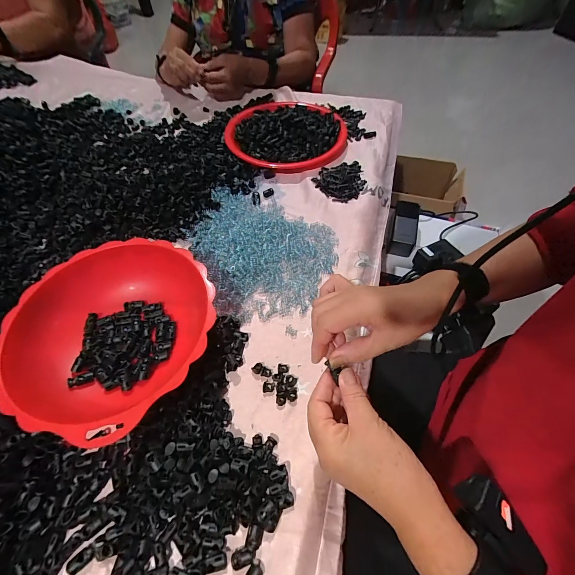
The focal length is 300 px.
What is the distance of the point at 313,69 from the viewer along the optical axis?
0.992m

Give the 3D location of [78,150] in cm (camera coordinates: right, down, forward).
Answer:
(-45.6, -29.8, 65.9)

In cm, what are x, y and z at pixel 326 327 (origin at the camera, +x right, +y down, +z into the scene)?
(3.8, 3.9, 29.4)

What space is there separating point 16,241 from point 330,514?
63.0 cm

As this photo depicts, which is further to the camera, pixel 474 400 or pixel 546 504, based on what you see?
pixel 474 400

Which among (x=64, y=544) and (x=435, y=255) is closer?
(x=64, y=544)

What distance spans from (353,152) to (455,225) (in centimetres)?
30.8

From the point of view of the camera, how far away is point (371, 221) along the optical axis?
0.525m

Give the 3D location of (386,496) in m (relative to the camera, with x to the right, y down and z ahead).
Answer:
(0.075, 0.158, 0.229)

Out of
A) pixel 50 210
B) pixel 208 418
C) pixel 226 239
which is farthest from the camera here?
pixel 50 210

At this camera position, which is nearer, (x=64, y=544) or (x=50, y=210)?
(x=64, y=544)

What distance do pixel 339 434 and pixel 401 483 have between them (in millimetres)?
55

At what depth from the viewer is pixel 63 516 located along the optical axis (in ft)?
0.990

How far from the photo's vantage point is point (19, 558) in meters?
0.284

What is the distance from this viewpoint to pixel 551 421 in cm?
25.7

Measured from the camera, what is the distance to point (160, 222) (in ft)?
1.733

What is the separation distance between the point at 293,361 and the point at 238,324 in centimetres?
9.4

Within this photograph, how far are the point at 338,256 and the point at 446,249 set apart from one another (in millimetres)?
287

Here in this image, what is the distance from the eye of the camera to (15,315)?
0.363m

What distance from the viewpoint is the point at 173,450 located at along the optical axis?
0.313m

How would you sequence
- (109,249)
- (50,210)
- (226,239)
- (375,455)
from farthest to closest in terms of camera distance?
(50,210) > (226,239) > (109,249) > (375,455)

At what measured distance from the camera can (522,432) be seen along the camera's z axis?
0.281 meters

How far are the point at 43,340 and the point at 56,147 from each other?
488mm
